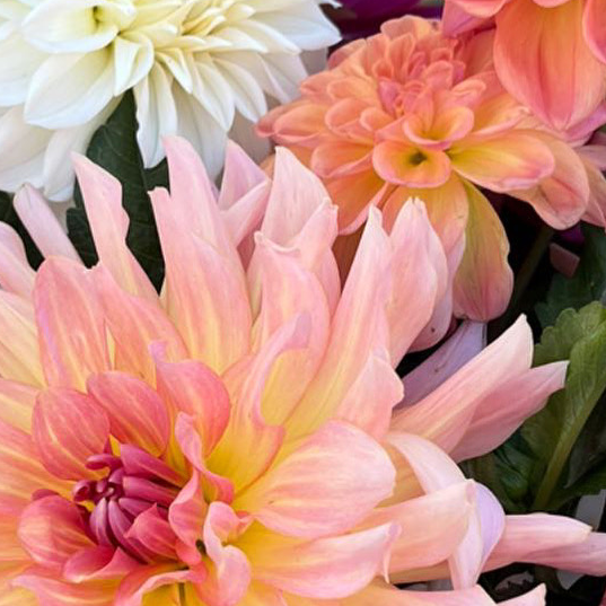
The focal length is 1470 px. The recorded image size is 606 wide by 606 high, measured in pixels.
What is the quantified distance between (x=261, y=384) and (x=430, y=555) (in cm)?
5

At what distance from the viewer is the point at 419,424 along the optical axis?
0.99 feet

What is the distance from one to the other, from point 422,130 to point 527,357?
74 millimetres

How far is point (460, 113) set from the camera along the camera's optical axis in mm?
353

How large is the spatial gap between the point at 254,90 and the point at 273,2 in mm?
27

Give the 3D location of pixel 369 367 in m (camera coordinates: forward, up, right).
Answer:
(0.28, -0.01, 0.01)

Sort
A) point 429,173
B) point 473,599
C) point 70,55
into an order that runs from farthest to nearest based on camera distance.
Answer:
point 70,55 → point 429,173 → point 473,599

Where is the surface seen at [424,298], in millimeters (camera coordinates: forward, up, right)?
(310, 1, 26)

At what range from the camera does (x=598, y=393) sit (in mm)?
324

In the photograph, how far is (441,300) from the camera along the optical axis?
1.12 ft

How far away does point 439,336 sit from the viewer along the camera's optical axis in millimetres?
343

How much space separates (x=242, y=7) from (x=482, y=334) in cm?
14

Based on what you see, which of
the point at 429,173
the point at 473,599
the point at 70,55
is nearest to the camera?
the point at 473,599

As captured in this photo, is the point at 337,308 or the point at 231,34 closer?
the point at 337,308

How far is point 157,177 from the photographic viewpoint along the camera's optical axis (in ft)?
1.38

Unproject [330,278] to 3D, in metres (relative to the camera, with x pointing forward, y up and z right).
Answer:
(0.30, 0.00, 0.01)

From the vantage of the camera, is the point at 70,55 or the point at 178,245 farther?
the point at 70,55

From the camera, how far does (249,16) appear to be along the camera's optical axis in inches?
17.3

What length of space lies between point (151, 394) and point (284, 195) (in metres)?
0.06

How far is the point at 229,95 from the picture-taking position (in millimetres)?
425

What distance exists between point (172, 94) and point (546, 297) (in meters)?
0.12

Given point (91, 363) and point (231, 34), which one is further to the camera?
point (231, 34)

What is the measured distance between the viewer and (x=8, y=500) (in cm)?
29
